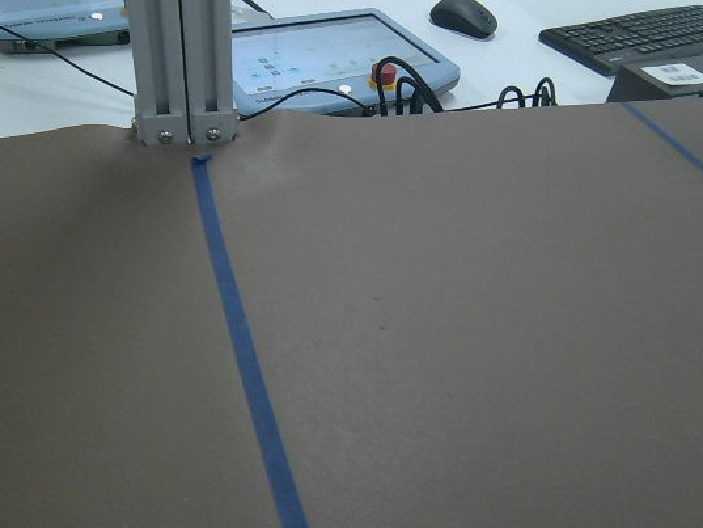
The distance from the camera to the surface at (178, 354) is 295 millimetres.
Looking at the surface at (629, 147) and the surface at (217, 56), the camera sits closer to the surface at (217, 56).
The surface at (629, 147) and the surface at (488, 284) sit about 232 millimetres from each other.
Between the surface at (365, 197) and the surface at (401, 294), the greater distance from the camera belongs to the surface at (365, 197).
